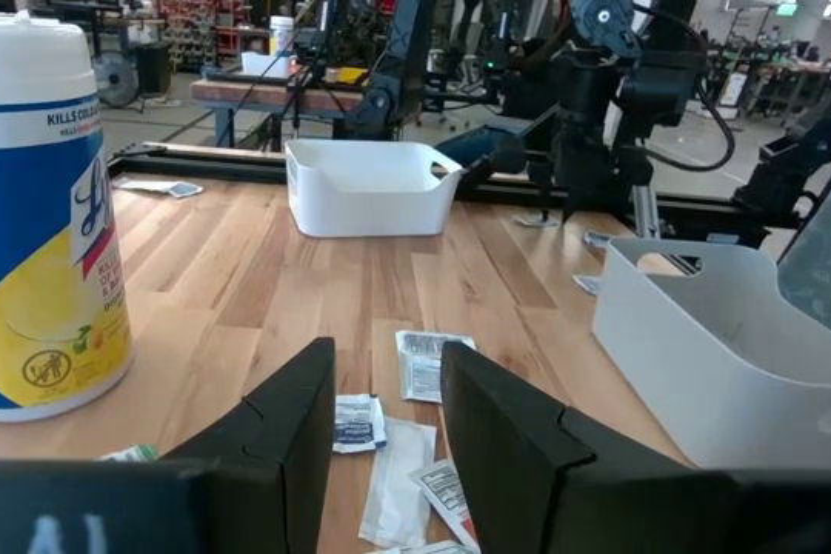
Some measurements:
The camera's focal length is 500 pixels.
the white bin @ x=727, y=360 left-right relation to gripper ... right
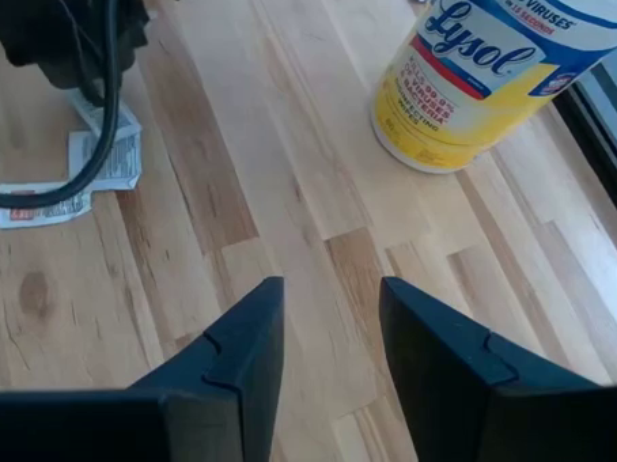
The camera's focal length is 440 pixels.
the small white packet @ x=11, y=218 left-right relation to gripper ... left
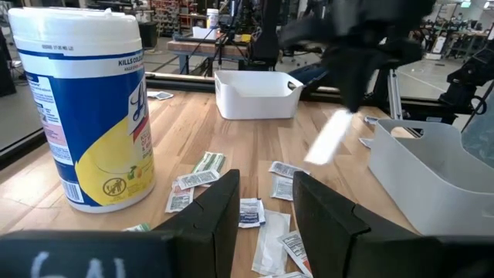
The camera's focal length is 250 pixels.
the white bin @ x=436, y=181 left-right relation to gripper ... right
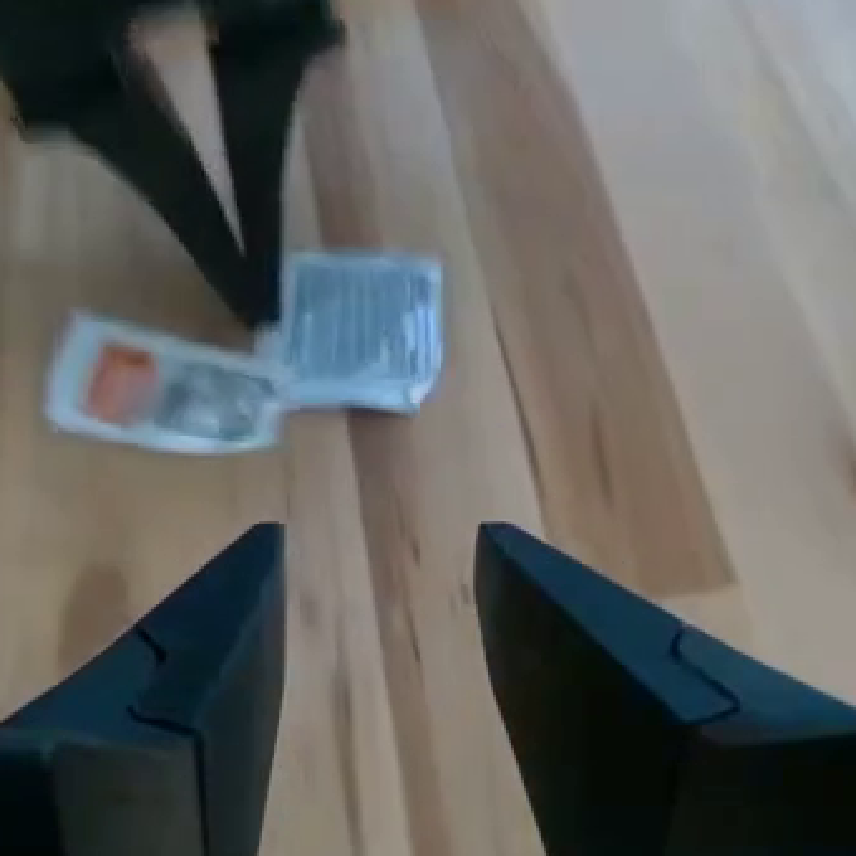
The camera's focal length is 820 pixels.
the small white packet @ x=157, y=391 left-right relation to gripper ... left
